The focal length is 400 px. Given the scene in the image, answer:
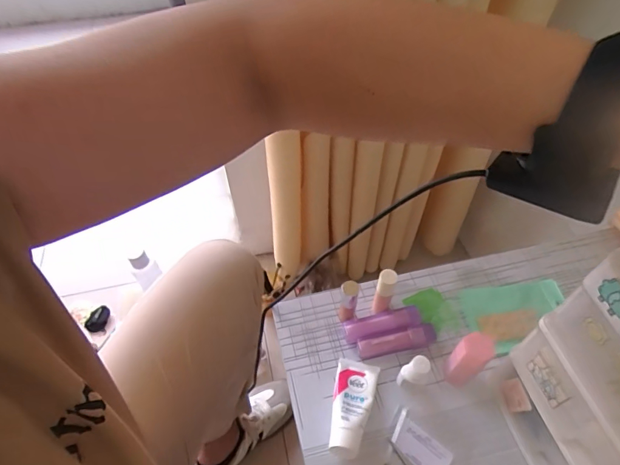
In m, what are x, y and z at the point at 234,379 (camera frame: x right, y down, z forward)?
(-0.115, 0.223, 0.613)

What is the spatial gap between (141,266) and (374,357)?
66.1 cm

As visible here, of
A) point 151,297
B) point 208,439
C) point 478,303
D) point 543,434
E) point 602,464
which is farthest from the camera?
point 208,439

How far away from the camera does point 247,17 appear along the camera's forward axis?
0.733 feet

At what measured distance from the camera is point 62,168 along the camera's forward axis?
8.30 inches

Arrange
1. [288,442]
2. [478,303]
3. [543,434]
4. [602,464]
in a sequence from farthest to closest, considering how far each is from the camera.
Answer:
[288,442], [478,303], [543,434], [602,464]

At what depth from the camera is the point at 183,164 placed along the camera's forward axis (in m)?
0.248

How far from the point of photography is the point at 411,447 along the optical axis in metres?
0.399

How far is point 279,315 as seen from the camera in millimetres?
489

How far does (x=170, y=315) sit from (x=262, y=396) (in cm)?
41.3

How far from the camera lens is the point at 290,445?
0.902 m

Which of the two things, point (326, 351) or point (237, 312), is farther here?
point (237, 312)

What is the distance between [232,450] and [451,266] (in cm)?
57.1

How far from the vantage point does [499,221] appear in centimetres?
99.3

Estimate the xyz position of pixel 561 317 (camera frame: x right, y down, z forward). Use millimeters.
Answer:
(204, 69, 327)

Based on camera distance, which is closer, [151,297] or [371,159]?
[151,297]

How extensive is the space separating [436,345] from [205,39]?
397 millimetres

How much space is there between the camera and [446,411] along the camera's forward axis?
0.424 meters

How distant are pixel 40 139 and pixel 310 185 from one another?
2.203 ft

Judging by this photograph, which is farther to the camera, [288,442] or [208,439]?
[288,442]

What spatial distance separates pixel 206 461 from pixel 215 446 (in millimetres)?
30

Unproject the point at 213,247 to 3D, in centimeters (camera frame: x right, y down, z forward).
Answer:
(-14.3, 2.3, 59.6)

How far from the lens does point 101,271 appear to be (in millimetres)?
903
